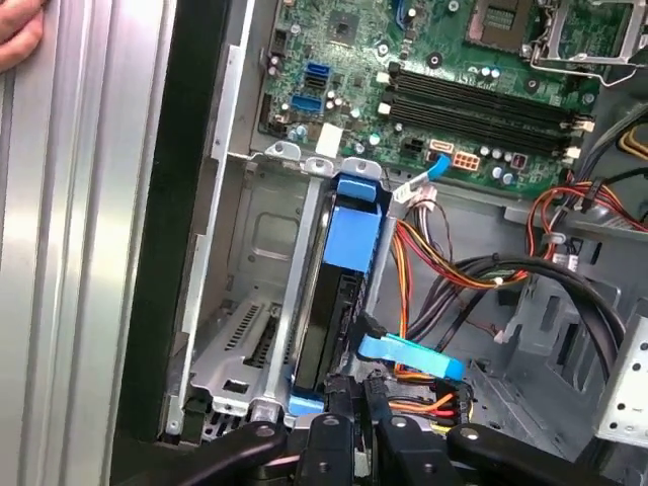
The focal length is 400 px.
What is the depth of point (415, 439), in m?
0.10
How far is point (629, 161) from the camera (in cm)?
32.2
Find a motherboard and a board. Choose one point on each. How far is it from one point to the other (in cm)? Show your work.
Motherboard: at (397, 83), depth ≈ 29.9 cm
Board: at (358, 51), depth ≈ 30.3 cm
Difference in the image plane ≈ 3.9 cm
Depth difference = 30.3 − 29.9 = 0.4 cm
Total distance = √(difference in the image plane² + depth difference²) = √(3.9² + 0.4²) = 3.9 cm
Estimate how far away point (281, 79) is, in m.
0.31
